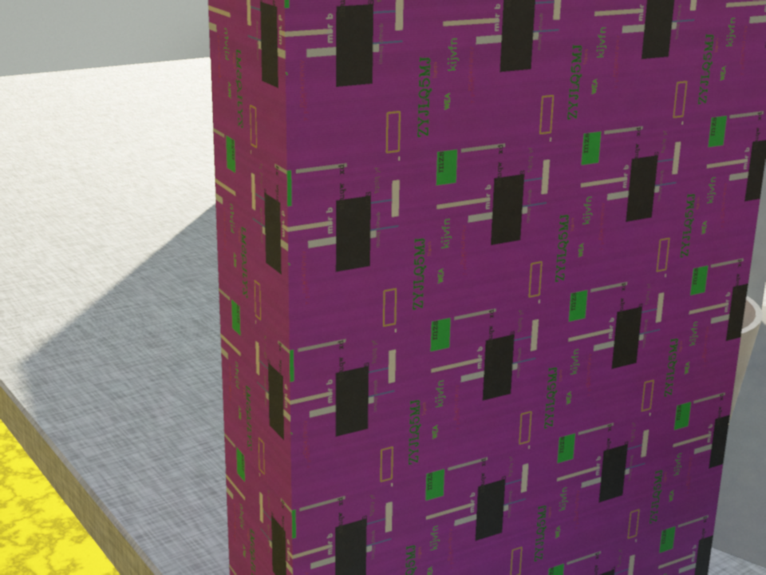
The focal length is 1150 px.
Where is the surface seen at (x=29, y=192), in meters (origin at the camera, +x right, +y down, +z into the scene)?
(-0.317, -0.085, 1.036)

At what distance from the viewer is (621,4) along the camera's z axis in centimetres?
37.5

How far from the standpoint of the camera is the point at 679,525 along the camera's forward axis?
0.477 metres

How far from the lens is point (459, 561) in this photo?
422mm

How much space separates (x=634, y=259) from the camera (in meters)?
0.415

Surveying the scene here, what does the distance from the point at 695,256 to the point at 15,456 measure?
1725mm

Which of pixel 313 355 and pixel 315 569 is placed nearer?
pixel 313 355

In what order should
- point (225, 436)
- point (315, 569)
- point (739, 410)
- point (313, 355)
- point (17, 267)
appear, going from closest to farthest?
point (313, 355), point (315, 569), point (225, 436), point (739, 410), point (17, 267)

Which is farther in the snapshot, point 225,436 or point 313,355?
point 225,436

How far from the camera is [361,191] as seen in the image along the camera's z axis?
0.350 metres

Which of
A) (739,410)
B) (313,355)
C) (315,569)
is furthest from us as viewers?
(739,410)

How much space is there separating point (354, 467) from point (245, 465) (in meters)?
0.048

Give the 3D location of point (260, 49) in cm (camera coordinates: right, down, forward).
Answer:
(-3.6, -7.0, 33.9)

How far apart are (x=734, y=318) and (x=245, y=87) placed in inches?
8.58

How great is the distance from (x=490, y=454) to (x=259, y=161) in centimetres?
13.8

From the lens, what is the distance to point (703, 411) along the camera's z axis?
1.513ft

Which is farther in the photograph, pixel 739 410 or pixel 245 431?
pixel 739 410

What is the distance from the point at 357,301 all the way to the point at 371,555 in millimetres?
96

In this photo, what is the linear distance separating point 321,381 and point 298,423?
0.016m

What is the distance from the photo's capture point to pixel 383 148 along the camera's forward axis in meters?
0.349

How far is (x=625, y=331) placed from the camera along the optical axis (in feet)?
1.395

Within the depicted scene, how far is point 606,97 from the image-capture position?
1.263 ft

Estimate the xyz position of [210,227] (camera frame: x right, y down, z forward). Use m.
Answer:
(-0.143, -0.050, 0.952)
